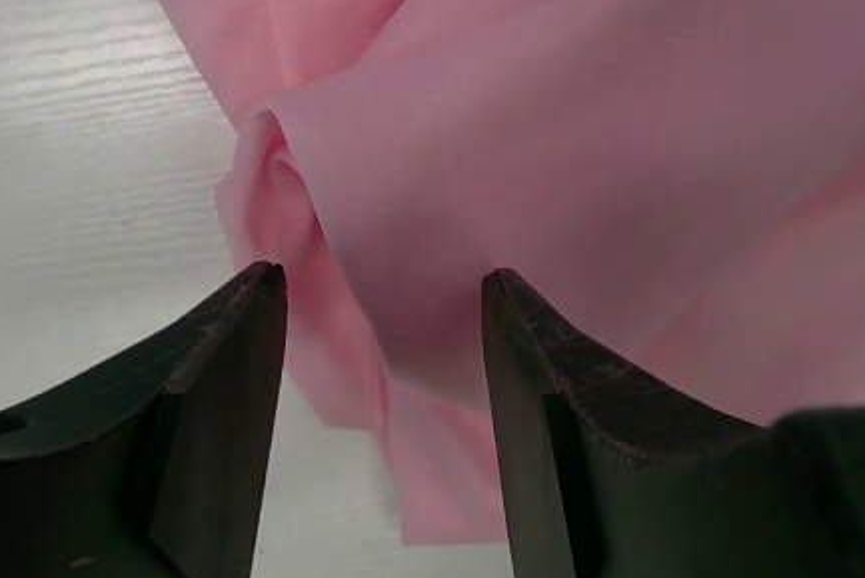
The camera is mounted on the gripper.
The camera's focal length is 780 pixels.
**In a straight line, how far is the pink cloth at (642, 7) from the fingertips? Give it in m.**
~0.088 metres

